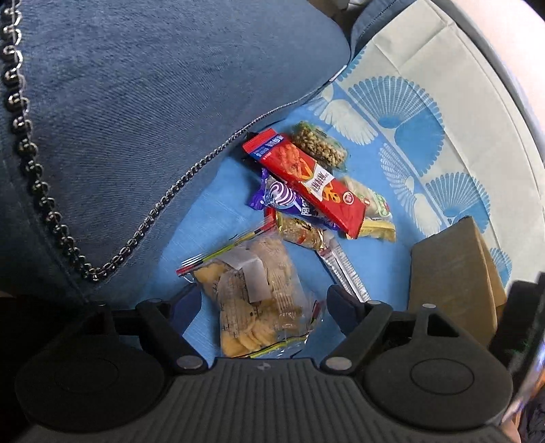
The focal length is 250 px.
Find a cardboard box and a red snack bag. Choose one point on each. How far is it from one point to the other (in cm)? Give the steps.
Cardboard box: pixel (455, 276), depth ≈ 26.9 cm
Red snack bag: pixel (271, 148), depth ≈ 24.6 cm
Difference in the image plane ≈ 29.1 cm
Depth difference = 26.9 - 24.6 = 2.3 cm
Total distance = sqrt(difference in the image plane^2 + depth difference^2) = sqrt(29.1^2 + 2.3^2) = 29.2 cm
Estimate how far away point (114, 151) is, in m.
0.074
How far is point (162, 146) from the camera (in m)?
0.103
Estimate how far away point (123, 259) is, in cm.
10.3
